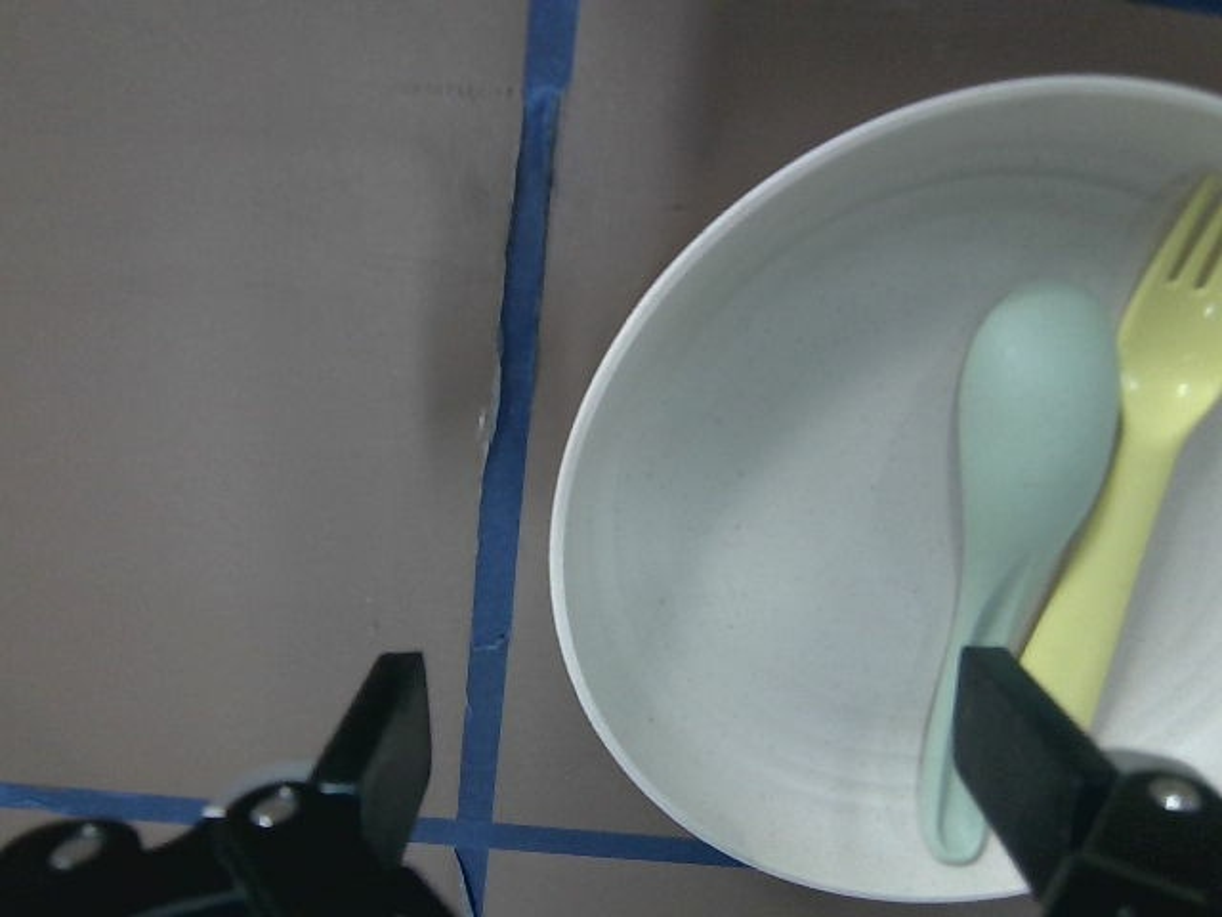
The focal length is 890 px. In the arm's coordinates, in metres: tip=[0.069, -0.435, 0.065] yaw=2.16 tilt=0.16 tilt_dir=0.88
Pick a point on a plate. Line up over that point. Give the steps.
Plate: at (757, 514)
Going straight down, the gripper lands at: (665, 517)
Offset right in the picture ~ 0.022 m
Offset up in the picture ~ -0.001 m
Picture right, in the arm's axes = (cos(yaw), sin(yaw)) = (cos(2.16), sin(2.16)) = (-0.556, 0.831)
Picture up, in the arm's axes = (-sin(yaw), cos(yaw)) = (-0.831, -0.556)
Move = offset right * picture right + offset up * picture up = 0.022 * (-0.556, 0.831) + (-0.001) * (-0.831, -0.556) = (-0.011, 0.019) m
Target = tip + move = (0.069, -0.435) + (-0.011, 0.019) = (0.058, -0.416) m
Length of the move = sqrt((-0.011)**2 + 0.019**2) = 0.022 m
Lined up to begin with (within 0.02 m)? 0.022 >= 0.02, so no
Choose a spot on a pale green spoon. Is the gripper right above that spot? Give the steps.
Pale green spoon: at (1041, 381)
Going straight down, the gripper lands at: (665, 517)
Offset right in the picture ~ 0.081 m
Offset up in the picture ~ 0.037 m
Picture right, in the arm's axes = (cos(yaw), sin(yaw)) = (cos(2.16), sin(2.16)) = (-0.556, 0.831)
Picture up, in the arm's axes = (-sin(yaw), cos(yaw)) = (-0.831, -0.556)
Move = offset right * picture right + offset up * picture up = 0.081 * (-0.556, 0.831) + 0.037 * (-0.831, -0.556) = (-0.076, 0.047) m
Target = tip + move = (0.069, -0.435) + (-0.076, 0.047) = (-0.007, -0.388) m
Length of the move = sqrt((-0.076)**2 + 0.047**2) = 0.089 m
Lined up (within 0.02 m)? 0.089 >= 0.02, so no
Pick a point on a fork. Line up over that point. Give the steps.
Fork: at (1173, 319)
Going straight down, the gripper lands at: (665, 517)
Offset right in the picture ~ 0.110 m
Offset up in the picture ~ 0.049 m
Picture right, in the arm's axes = (cos(yaw), sin(yaw)) = (cos(2.16), sin(2.16)) = (-0.556, 0.831)
Picture up, in the arm's axes = (-sin(yaw), cos(yaw)) = (-0.831, -0.556)
Move = offset right * picture right + offset up * picture up = 0.110 * (-0.556, 0.831) + 0.049 * (-0.831, -0.556) = (-0.102, 0.064) m
Target = tip + move = (0.069, -0.435) + (-0.102, 0.064) = (-0.033, -0.371) m
Length of the move = sqrt((-0.102)**2 + 0.064**2) = 0.120 m
Lined up to begin with (within 0.02 m)? 0.120 >= 0.02, so no
